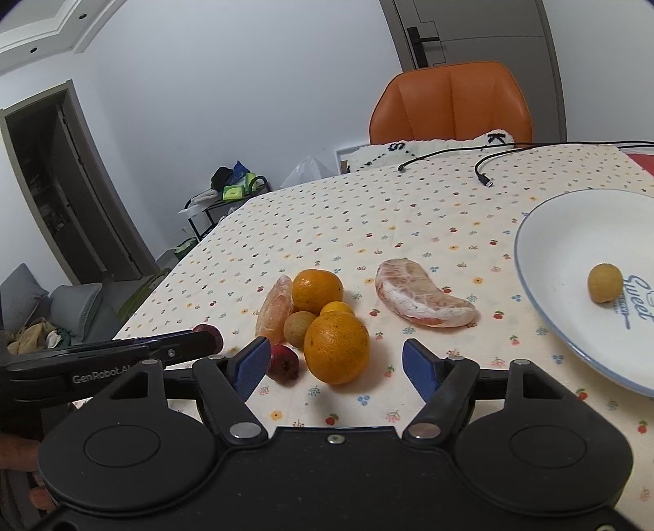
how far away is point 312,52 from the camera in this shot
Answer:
1.352 metres.
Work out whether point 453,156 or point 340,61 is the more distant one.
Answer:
I think point 340,61.
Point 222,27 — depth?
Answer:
Close to 1.305 metres.
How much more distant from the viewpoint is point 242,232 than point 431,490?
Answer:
0.404 metres behind.
